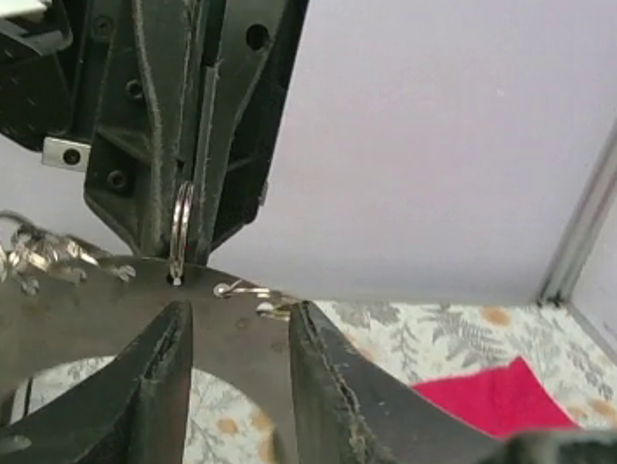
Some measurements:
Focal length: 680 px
Question: distance camera the surface at (539, 70)
In cm, please.
Answer: 85.6

Question: Estimate how far from the lens the surface at (548, 289) is. In cm, please.
Answer: 104.1

Question: What's the depth to the surface at (216, 169), in cm?
Answer: 17.3

Question: distance the surface at (605, 379) and the surface at (216, 169)
In cm, please.
Answer: 80.8

Question: Depth to the surface at (605, 379), please. In cm, please.
Answer: 85.8

Question: For the log: distance between the surface at (539, 70) and the surface at (358, 183), in cm?
Answer: 25.8

Question: What's the distance to the surface at (247, 308) from the camera position, in cm?
Answer: 16.2

Question: Which of these is closer to the viewer: the surface at (124, 313) or the surface at (358, 183)?
Answer: surface at (124, 313)

